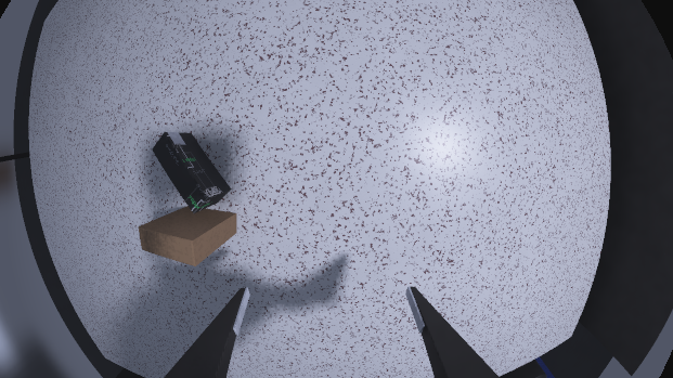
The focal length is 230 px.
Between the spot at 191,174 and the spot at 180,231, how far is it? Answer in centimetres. 4 cm
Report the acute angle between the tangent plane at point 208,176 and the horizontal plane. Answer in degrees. 90°
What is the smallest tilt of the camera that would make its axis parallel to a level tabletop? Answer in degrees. 81°
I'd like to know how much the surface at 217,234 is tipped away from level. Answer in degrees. 90°
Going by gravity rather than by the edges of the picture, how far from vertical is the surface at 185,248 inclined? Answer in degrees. 89°
